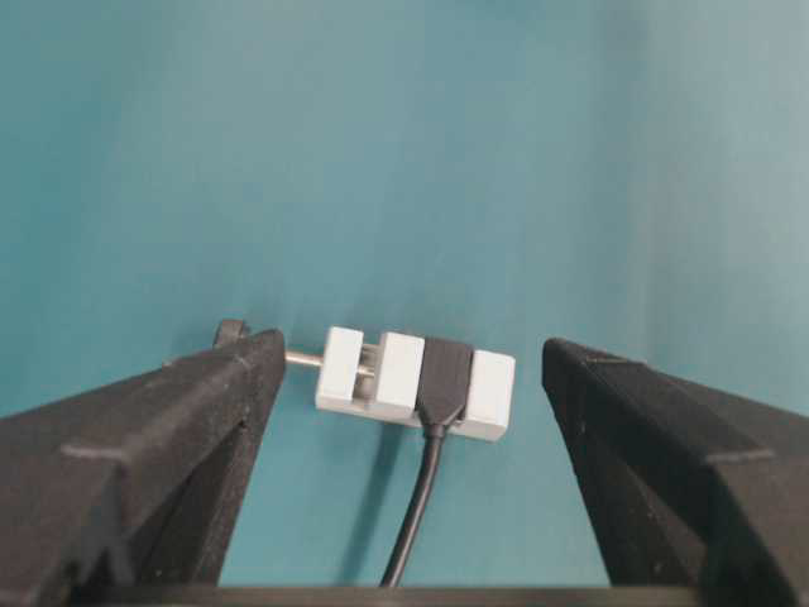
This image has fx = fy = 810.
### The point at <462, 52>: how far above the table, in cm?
~0.0 cm

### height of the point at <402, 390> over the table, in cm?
~2.3 cm

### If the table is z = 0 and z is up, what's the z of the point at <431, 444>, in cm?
~2.0 cm

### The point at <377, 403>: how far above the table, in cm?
~2.1 cm

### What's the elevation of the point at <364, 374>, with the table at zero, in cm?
~1.7 cm

